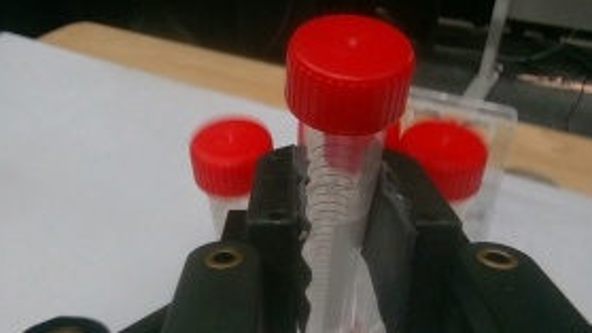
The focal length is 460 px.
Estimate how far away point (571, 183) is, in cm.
31.2
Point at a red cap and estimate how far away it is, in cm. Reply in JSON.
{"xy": [349, 58], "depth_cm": 6.0}
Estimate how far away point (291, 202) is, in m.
0.078
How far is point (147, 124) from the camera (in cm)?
35.7
